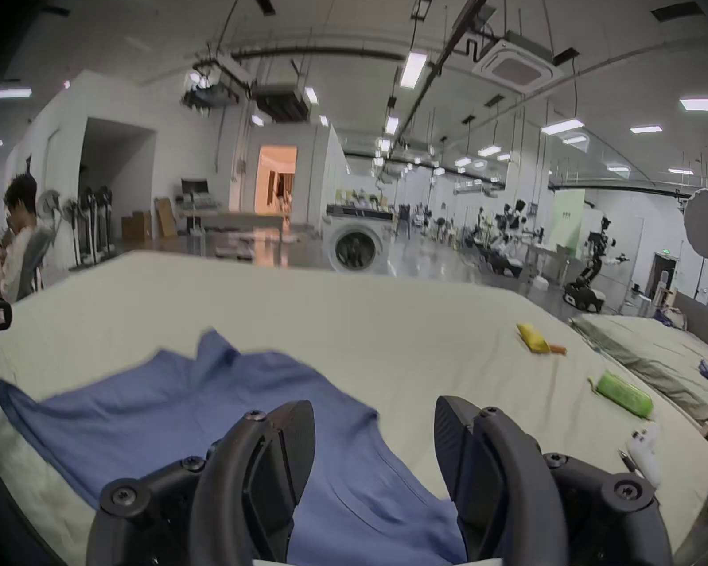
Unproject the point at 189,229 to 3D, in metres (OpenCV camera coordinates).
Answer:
(-3.959, -1.291, 5.198)

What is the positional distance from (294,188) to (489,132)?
6.888m

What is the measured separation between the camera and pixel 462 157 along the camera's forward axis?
7.702 metres

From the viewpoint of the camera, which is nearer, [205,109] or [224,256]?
[224,256]

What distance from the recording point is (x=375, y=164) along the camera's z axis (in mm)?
8099

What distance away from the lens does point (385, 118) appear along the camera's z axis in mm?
8182

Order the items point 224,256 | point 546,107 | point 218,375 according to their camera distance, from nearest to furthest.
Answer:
point 218,375 < point 224,256 < point 546,107

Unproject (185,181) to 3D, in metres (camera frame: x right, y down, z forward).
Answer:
(-3.875, -2.303, 4.681)

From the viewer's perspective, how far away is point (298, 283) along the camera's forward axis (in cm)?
86.4

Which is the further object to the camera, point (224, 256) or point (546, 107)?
point (546, 107)

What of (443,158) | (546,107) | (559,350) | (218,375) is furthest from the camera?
(443,158)

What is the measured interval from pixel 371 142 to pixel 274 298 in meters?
9.456

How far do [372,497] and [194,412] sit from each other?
0.265 metres

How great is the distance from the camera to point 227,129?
5.437 m

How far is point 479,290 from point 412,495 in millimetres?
956

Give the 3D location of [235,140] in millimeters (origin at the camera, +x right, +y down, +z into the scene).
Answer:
(-3175, -3723, 5543)

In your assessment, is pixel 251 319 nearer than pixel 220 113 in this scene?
Yes

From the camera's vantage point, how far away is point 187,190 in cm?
475.3

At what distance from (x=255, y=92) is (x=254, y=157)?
2.066 m

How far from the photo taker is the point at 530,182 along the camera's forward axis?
217.12 inches

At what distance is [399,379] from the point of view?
41.3 cm

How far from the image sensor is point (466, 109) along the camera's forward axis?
23.365ft

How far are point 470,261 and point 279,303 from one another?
5.852 m
